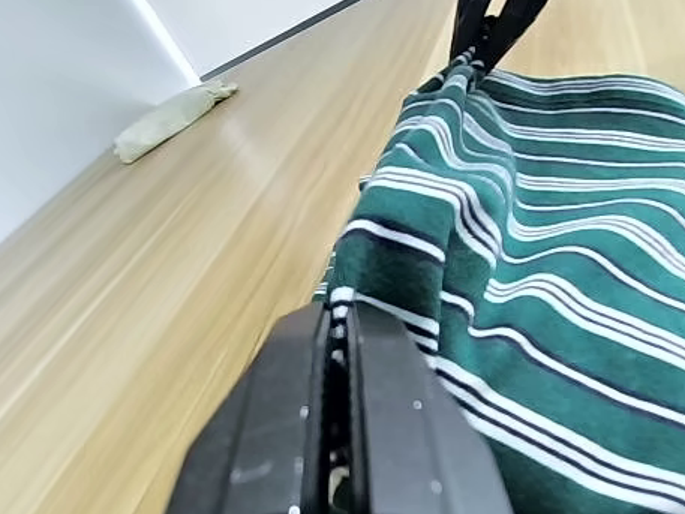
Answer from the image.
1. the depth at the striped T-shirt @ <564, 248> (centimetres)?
14.3 cm
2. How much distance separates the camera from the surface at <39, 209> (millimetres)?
736 mm
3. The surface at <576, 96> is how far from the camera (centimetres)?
20.8 cm
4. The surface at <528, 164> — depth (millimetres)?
186 mm
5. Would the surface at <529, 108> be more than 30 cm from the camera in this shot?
No
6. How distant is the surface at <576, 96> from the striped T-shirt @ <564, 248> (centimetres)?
10.1 cm
